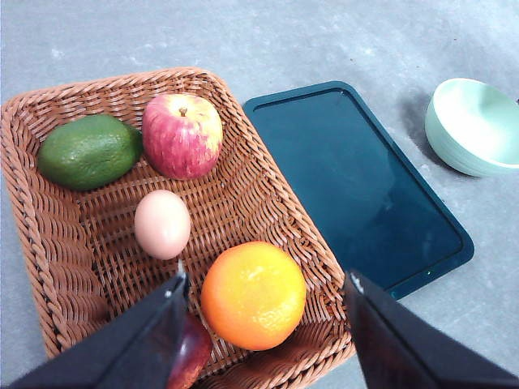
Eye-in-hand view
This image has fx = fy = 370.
**Question:** Which side edge, left or right, could the basket at column 57, row 244 reach only after the longer sideways trip?
A: left B: right
**Answer:** B

**Question:** If the orange at column 253, row 296 is towed to the right on screen, is it being pulled toward the egg at column 163, row 224?
A: no B: yes
**Answer:** A

**Question:** Which direction, left or right as seen by the camera, moves the avocado horizontally farther from the apple?
A: right B: left
**Answer:** B

**Question:** If you cropped inward from the left edge of this photo, which would be cut off first, the avocado or the orange at column 253, row 296?
A: the avocado B: the orange
**Answer:** A

**Question:** Sweeping your gaze down the frame from its upper edge, which would you notice first, the apple or the orange at column 253, row 296?
A: the apple B: the orange
**Answer:** A

